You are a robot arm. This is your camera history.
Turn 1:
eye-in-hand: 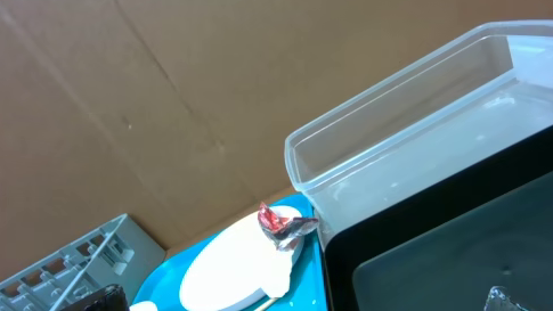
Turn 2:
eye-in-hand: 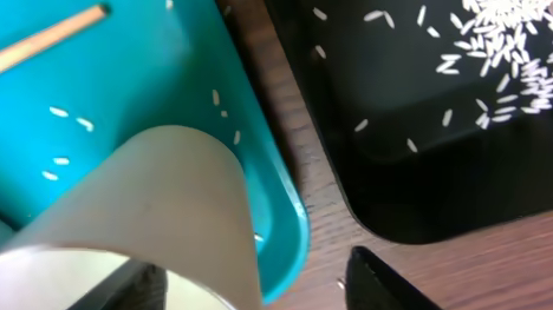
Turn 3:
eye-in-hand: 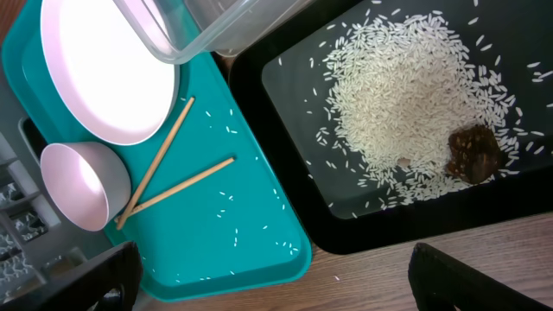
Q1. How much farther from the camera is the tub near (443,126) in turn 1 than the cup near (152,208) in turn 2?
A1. 25.8 centimeters

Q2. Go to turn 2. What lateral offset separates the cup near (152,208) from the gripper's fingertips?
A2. Left by 2.5 centimeters

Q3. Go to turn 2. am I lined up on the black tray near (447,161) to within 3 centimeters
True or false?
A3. False

